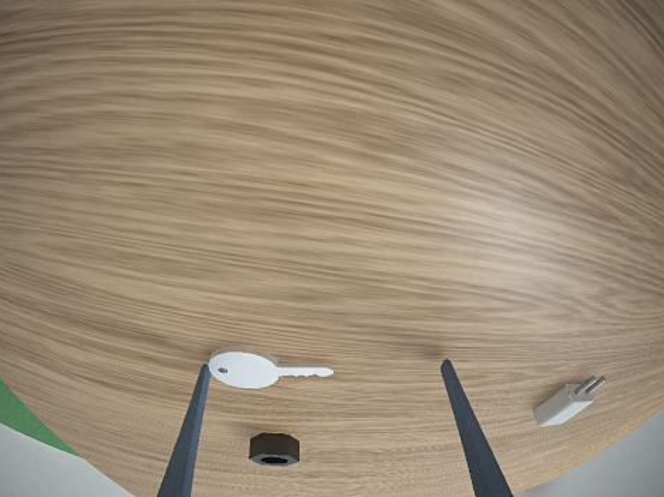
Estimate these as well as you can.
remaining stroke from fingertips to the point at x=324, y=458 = 7 mm
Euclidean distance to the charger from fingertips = 168 mm
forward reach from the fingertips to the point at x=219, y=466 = 9 mm
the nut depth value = 160 mm
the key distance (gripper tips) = 27 mm
